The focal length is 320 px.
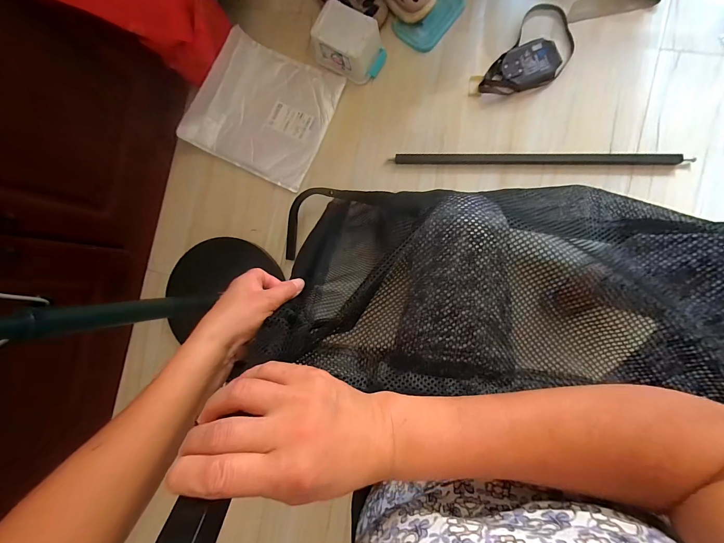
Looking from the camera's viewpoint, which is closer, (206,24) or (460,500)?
(460,500)

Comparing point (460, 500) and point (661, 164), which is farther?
point (661, 164)

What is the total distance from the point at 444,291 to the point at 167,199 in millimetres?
907

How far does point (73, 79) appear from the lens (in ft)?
2.205

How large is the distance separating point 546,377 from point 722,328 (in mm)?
177

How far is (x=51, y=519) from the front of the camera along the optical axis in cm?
18.6

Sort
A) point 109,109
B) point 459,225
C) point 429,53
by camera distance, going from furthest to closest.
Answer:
1. point 429,53
2. point 109,109
3. point 459,225

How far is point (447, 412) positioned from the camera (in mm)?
217

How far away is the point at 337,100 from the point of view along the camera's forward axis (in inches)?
33.43

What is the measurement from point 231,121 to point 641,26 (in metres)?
1.056

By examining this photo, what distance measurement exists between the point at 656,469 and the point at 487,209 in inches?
9.19

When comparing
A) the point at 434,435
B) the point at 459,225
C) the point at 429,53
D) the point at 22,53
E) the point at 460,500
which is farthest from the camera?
the point at 429,53

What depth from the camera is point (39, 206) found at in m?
0.668

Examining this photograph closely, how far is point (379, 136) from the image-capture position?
0.834m

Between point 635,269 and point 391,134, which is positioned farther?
point 391,134

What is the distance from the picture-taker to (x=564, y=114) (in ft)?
2.610

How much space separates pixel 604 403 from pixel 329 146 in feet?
2.691

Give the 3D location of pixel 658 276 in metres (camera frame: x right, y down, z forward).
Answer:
(0.315, 0.006, 0.339)

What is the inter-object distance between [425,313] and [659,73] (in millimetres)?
911

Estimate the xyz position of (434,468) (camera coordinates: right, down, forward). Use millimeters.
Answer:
(47, 127, 206)

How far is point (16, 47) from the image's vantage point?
0.595 metres

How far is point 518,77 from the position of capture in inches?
31.05

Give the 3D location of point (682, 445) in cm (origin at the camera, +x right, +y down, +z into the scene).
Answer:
(17.5, 9.5, 17.4)
